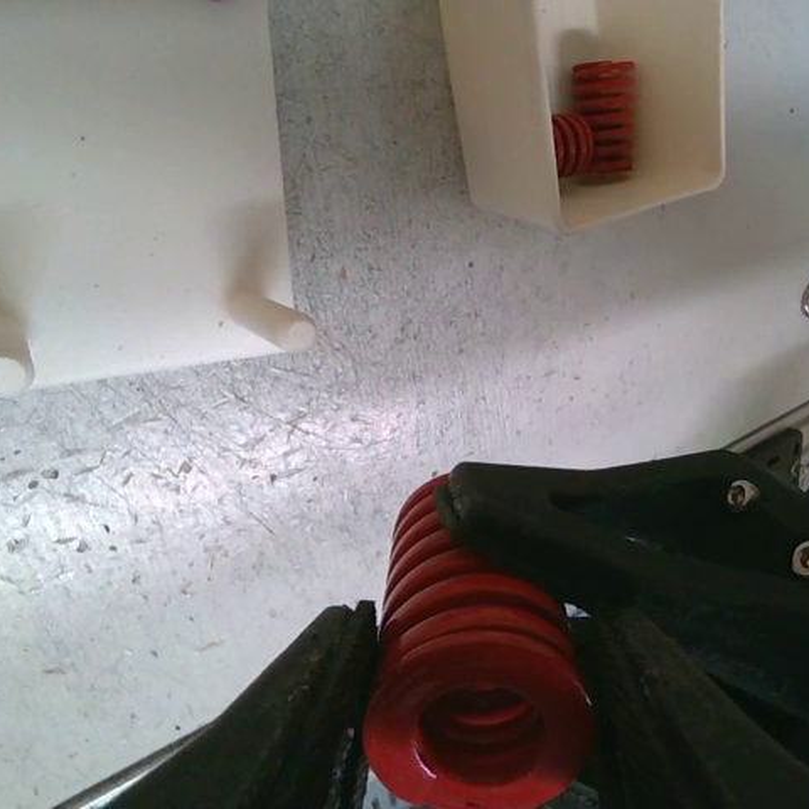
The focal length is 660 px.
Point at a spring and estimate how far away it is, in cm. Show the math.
Location: (479, 720)
Edge pixels: (382, 633), (575, 663)
Size in pixels = √((575 - 382)² + (663 - 633)²) = 195 px
True size ≈ 2.7 cm
Depth = focal length · true size / size in pixels = 660 · 2.7 / 195 = 9.1 cm
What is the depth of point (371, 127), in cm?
28.2
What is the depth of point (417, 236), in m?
0.31
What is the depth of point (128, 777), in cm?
29.5
